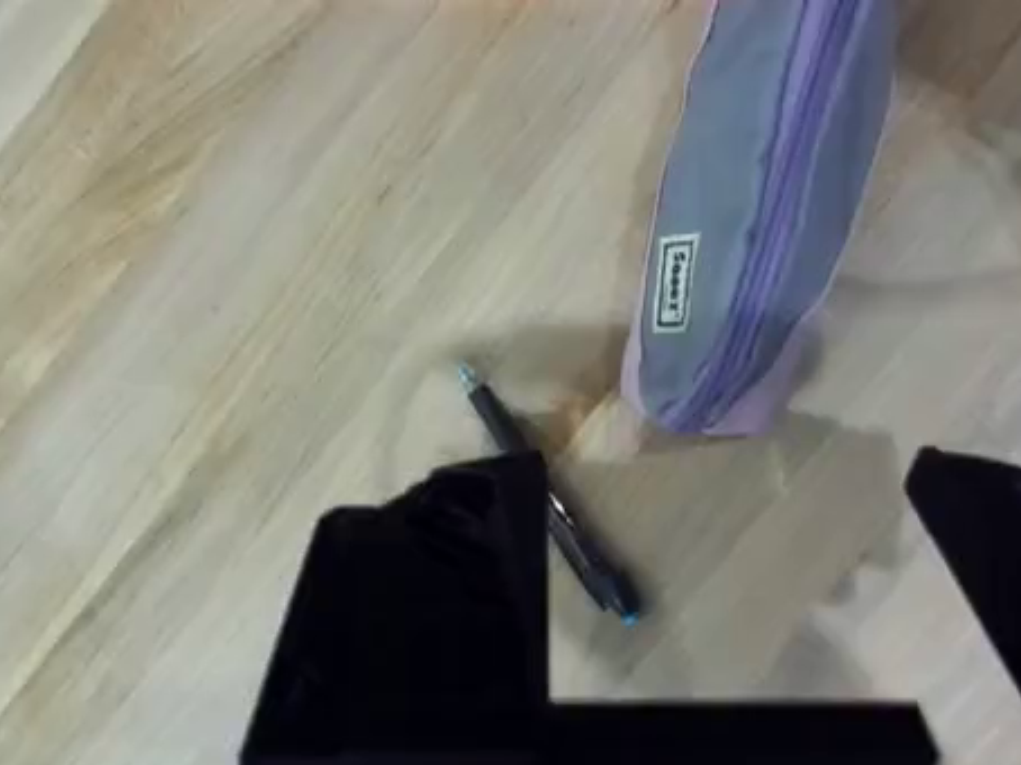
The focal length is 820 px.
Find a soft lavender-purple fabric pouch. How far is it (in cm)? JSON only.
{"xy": [763, 203], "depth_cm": 29.1}
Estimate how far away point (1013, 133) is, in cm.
37.5
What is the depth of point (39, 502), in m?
0.416
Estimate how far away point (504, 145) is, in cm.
39.6
